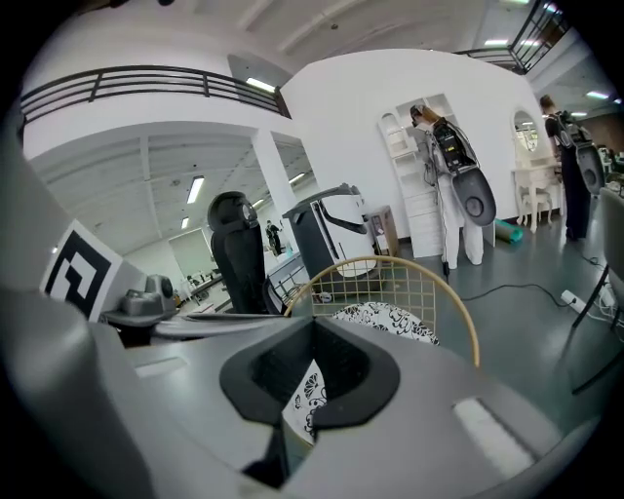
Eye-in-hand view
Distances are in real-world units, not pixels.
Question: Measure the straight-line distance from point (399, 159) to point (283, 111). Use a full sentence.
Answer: Going straight from point (399, 159) to point (283, 111) covers 7.7 feet.

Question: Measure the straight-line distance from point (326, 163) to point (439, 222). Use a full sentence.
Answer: Going straight from point (326, 163) to point (439, 222) covers 6.2 feet.

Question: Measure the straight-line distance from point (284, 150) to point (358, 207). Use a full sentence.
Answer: Going straight from point (284, 150) to point (358, 207) covers 8.8 feet.

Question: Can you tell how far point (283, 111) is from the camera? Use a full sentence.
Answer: The z-distance from the camera to point (283, 111) is 7.3 feet.

